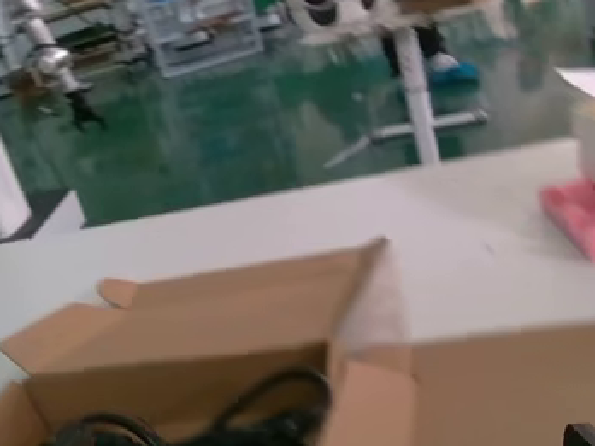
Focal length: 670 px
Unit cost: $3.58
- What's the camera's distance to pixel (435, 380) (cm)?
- 43 centimeters
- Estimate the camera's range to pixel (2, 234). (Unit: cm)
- 233 centimeters
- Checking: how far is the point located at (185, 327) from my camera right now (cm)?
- 57 centimeters
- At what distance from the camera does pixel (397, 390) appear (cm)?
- 42 centimeters
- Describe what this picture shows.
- An open cardboard box with black cables in it sits by a white tabletop, with a shiny green floor and blurred equipment in the background.
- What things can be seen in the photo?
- Open cardboard box, black cables, white table, green floor, something pink
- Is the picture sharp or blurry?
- Blurry
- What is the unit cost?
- $3.58
